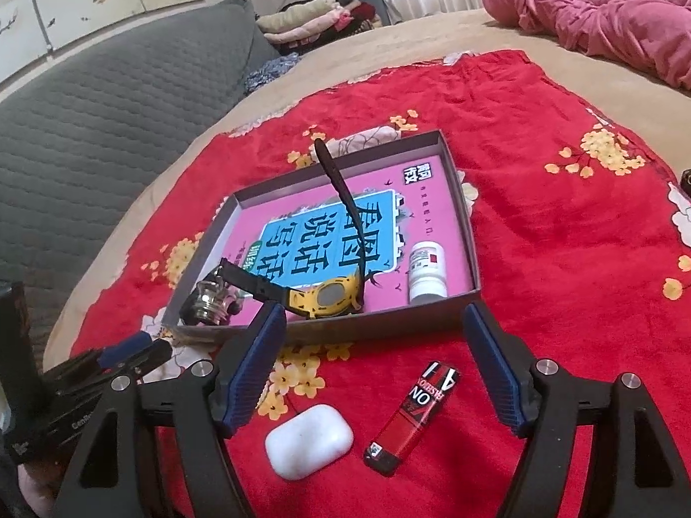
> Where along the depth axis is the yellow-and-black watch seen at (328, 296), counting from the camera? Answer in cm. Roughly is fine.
23 centimeters
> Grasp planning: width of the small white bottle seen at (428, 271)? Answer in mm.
26 millimeters
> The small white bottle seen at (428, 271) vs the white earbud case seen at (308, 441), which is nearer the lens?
the white earbud case
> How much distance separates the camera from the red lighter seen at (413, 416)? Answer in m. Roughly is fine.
0.16 meters
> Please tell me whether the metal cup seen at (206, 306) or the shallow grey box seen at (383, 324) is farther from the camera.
the metal cup
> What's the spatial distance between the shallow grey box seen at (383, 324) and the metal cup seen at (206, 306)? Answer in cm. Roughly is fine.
17 centimeters
